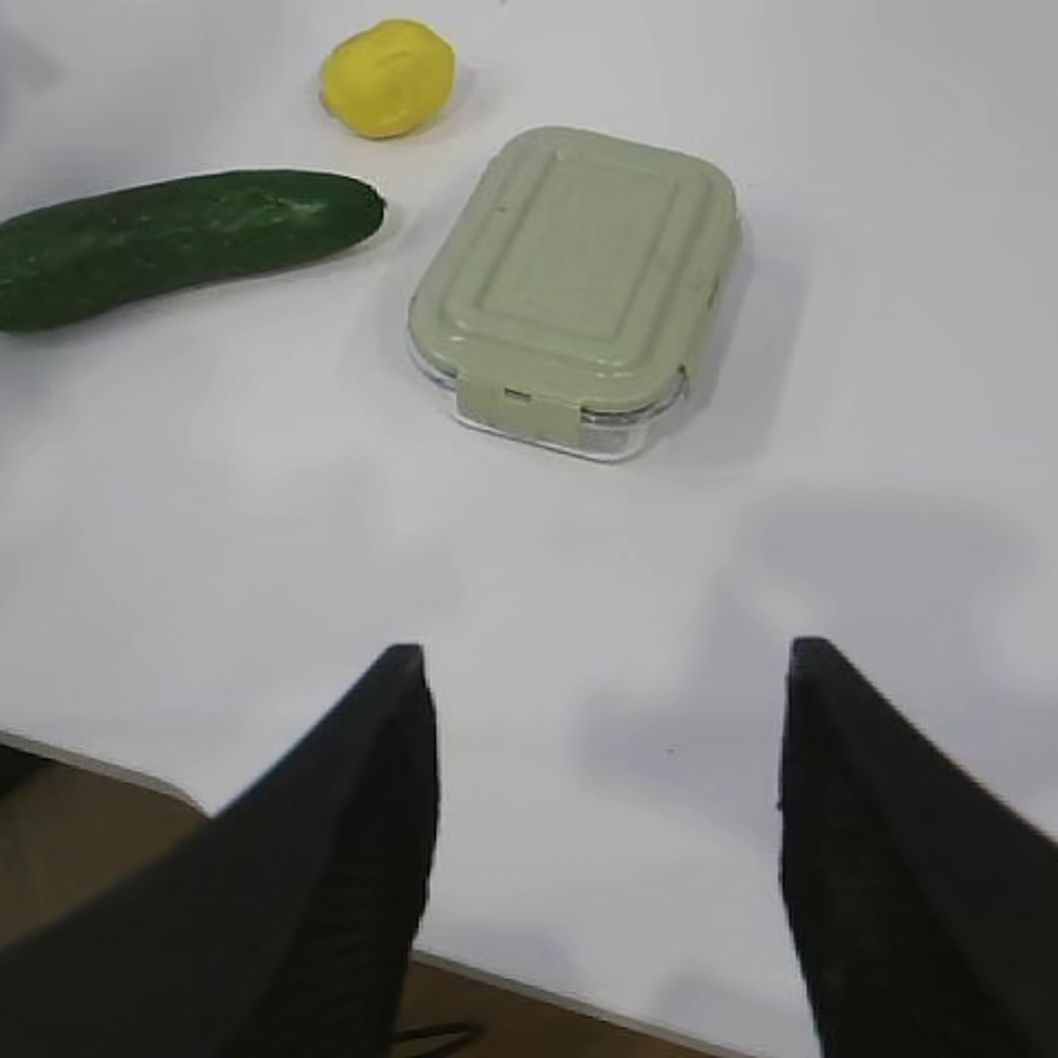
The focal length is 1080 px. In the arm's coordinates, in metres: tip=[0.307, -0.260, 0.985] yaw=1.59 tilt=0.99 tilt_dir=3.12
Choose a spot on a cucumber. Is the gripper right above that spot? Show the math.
Cucumber: pixel (159, 243)
Spot straight below the gripper: (539, 1004)
Offset right in the image ≈ -0.156 m
Offset up in the image ≈ 0.271 m
Image right, in the arm's axes = (cos(yaw), sin(yaw)) = (cos(1.59), sin(1.59)) = (-0.019, 1.000)
Image up, in the arm's axes = (-sin(yaw), cos(yaw)) = (-1.000, -0.019)
Move = offset right × image right + offset up × image up = -0.156 × (-0.019, 1.000) + 0.271 × (-1.000, -0.019) = (-0.268, -0.161) m
Target = tip + move = (0.307, -0.260) + (-0.268, -0.161) = (0.039, -0.421) m
Distance to move = √((-0.268)² + (-0.161)²) = 0.313 m
Lined up (within 0.02 m)? 0.313 ≥ 0.02, so no
